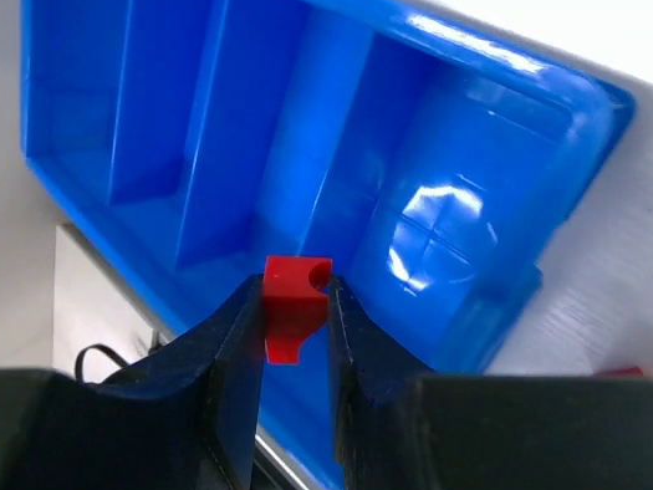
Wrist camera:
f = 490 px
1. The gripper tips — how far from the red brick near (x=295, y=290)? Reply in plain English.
Straight-line range from the fingertips to the red brick near (x=295, y=290): 13 mm.
